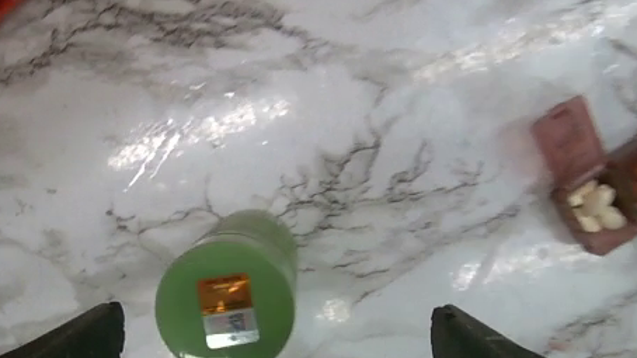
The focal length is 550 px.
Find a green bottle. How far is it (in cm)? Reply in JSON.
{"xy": [226, 298], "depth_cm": 19.4}
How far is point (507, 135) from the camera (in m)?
0.285
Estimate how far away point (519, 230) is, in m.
0.294
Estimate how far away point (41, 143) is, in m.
0.287
